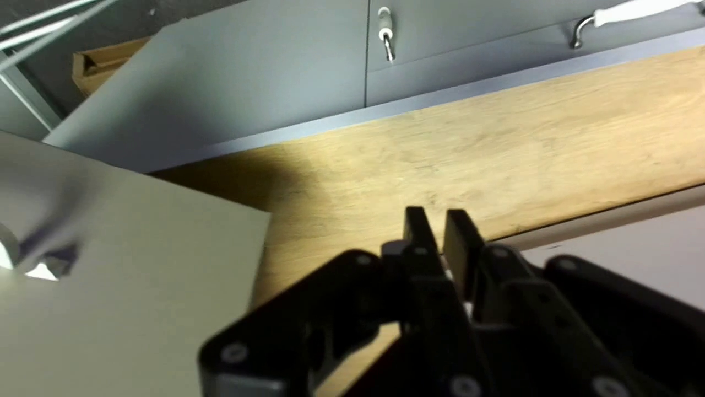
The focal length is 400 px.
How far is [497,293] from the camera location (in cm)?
11.1

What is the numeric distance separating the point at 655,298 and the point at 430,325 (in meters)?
0.065

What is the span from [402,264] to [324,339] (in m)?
0.034

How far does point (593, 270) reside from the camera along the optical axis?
0.388ft

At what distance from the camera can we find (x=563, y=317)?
0.091 m

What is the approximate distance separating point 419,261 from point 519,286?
0.099 ft

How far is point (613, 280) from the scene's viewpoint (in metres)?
0.113

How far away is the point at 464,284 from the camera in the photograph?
141 millimetres

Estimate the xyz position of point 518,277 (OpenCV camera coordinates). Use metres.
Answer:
(0.046, 0.022, 0.114)

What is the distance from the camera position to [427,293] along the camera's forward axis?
0.323 feet

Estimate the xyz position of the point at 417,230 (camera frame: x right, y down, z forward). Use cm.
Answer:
(2.2, 1.2, 14.7)

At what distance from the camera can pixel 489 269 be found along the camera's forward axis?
12.0cm

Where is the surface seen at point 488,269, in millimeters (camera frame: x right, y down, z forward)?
(39, 21, 120)

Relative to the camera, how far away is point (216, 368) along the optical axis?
0.079 meters

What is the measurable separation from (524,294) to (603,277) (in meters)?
0.033

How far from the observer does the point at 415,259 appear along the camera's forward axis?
0.123m
